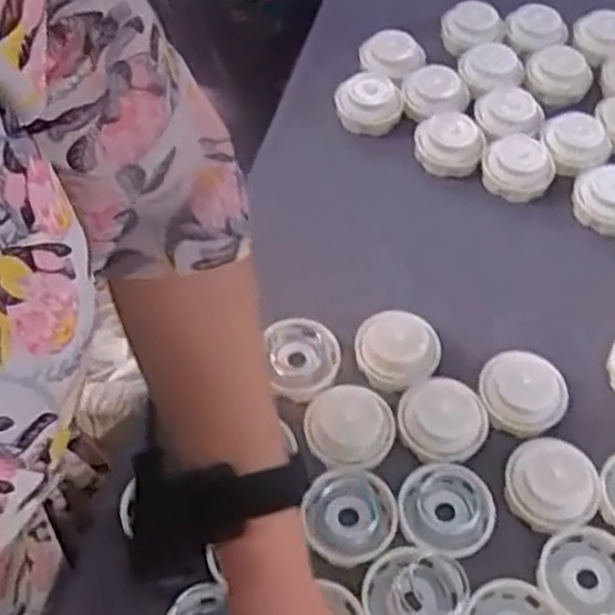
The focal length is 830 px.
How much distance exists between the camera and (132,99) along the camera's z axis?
337 mm

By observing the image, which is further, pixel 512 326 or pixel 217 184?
pixel 512 326

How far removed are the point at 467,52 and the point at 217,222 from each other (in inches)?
18.39

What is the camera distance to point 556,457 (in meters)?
0.538

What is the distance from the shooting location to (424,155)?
0.711 m

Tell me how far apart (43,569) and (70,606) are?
31mm

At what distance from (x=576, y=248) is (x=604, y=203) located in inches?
2.72

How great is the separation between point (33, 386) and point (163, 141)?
123 mm

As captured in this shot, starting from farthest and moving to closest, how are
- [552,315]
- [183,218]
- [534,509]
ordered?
1. [552,315]
2. [534,509]
3. [183,218]

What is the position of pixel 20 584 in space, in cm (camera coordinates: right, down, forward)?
(-16.4, 15.8, 47.6)

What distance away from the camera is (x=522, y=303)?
0.751 meters

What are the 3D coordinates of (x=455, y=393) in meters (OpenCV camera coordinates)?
(0.103, 0.060, 0.573)

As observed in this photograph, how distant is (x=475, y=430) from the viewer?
562mm

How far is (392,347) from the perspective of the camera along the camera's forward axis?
58.9 centimetres

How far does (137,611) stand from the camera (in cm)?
50.4

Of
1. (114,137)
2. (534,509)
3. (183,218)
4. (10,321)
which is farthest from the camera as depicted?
(534,509)

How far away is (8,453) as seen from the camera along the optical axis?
303 mm

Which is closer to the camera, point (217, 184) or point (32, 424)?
point (32, 424)

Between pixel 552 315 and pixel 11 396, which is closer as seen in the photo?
pixel 11 396

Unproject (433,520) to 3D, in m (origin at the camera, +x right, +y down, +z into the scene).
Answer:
(0.082, 0.138, 0.536)

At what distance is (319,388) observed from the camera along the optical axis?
23.09 inches

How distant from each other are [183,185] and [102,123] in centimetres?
6.6

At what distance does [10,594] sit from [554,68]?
2.063 feet
